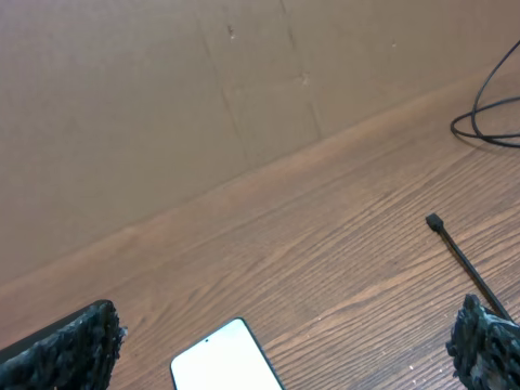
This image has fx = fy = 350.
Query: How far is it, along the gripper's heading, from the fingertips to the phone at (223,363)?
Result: 13.0 centimetres.
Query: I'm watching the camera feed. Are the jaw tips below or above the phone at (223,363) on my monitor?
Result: Above.
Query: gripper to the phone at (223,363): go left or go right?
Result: Left.
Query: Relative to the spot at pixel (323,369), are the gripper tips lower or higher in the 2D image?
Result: Higher.
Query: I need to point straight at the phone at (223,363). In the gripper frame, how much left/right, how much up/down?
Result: 5.8 centimetres to the left / 18.2 centimetres down.
